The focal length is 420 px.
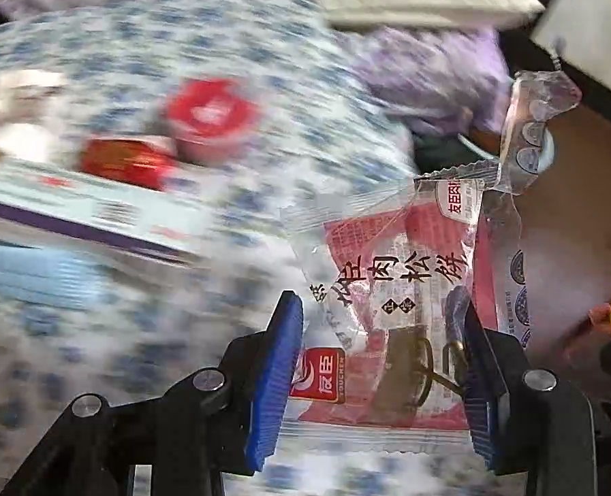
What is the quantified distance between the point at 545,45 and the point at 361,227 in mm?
1525

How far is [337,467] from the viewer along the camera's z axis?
6.58 inches

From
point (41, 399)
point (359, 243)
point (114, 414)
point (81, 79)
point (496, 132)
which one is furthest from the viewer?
point (496, 132)

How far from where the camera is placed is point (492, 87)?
17.26 inches

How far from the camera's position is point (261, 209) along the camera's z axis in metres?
0.226

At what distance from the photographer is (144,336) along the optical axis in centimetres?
18.2

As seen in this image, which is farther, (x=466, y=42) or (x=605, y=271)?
(x=605, y=271)

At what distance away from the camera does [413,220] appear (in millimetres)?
124

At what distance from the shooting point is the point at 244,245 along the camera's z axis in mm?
214

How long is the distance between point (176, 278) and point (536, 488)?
7.06 inches

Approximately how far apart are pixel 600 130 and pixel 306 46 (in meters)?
1.460

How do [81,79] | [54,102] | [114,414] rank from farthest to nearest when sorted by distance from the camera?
[81,79] → [54,102] → [114,414]

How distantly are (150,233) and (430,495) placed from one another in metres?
0.169

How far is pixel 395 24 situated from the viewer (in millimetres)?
486

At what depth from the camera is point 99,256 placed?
167mm

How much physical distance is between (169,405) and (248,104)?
0.186 m

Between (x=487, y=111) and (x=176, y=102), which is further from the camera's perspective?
(x=487, y=111)

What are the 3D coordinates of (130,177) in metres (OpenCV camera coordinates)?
(-0.088, -0.032, 0.195)

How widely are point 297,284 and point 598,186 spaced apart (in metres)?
1.270

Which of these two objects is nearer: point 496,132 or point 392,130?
point 392,130

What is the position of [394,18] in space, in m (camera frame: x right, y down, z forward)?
(0.109, -0.299, 0.479)

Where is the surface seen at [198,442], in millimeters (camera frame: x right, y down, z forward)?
(-19, 33, 64)

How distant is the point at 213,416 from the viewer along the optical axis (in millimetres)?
73
